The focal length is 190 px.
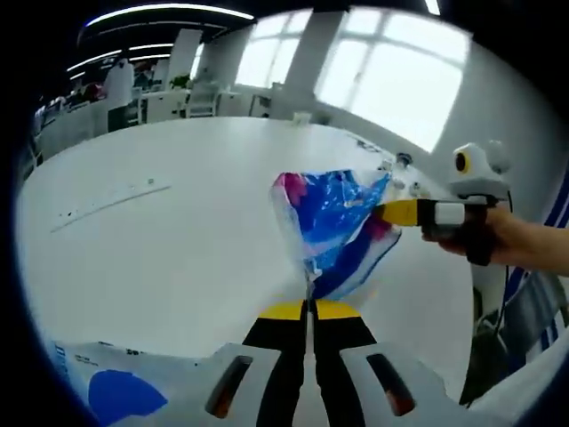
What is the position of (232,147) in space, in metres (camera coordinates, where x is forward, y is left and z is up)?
(0.483, 0.198, 0.205)

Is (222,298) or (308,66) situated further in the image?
(308,66)

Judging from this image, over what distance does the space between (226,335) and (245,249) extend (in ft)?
0.371

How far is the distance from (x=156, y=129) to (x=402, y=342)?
875mm

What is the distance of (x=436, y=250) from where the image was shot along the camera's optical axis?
14.88 inches

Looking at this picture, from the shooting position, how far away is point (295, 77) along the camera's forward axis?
224.4 cm

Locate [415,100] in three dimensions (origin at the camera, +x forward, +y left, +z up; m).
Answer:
(1.462, -1.219, 1.274)

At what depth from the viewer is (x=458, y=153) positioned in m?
0.162

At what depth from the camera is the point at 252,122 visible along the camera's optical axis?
808 millimetres

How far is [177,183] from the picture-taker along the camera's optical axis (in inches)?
11.26

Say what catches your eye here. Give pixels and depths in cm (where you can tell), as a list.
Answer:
- long pale ruler-like strip [107,203]
- cable [400,165]
- white table [178,267]: 17.4 cm

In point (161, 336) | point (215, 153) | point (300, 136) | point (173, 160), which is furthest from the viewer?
point (300, 136)

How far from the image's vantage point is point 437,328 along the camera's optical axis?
7.74 inches

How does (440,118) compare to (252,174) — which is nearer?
(252,174)

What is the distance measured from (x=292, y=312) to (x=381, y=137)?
7.311ft

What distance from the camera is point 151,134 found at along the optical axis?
435 millimetres

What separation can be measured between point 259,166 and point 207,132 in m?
0.317

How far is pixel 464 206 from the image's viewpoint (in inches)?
4.94
